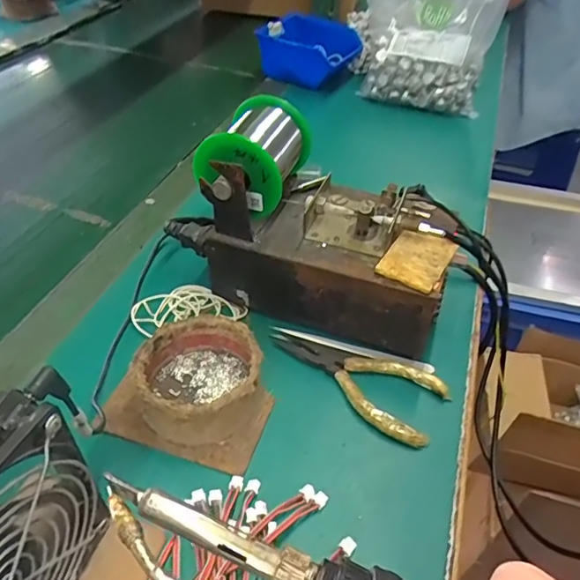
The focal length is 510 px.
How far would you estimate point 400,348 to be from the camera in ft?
1.282

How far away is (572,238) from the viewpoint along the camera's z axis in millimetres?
1173

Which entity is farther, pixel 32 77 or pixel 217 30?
pixel 217 30

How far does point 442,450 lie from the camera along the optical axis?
1.114 feet

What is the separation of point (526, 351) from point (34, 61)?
0.970 meters

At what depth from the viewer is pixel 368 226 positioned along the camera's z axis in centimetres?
39.4

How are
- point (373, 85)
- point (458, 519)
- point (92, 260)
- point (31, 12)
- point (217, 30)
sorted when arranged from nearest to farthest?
point (458, 519) → point (92, 260) → point (373, 85) → point (31, 12) → point (217, 30)

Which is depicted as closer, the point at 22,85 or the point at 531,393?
the point at 22,85

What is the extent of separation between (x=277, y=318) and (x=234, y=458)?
0.417ft

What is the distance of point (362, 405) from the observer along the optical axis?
1.159 feet

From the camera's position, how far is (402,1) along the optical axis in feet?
2.237

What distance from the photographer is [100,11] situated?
3.167 feet

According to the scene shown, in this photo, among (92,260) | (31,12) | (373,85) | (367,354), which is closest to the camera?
(367,354)

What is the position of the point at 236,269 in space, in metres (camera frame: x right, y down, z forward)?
(-0.042, -0.016, 0.398)

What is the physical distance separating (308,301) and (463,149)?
0.440 meters

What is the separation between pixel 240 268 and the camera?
39.7 cm

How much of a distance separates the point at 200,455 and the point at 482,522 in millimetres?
723

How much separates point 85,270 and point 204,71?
20.98 inches

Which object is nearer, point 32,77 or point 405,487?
point 405,487

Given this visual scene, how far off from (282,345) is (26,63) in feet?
2.337

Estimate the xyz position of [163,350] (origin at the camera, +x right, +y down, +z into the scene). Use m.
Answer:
(-0.092, 0.044, 0.371)

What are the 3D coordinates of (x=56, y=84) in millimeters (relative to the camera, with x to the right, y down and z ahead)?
(-358, -316, 779)

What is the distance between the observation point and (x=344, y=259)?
37.3cm
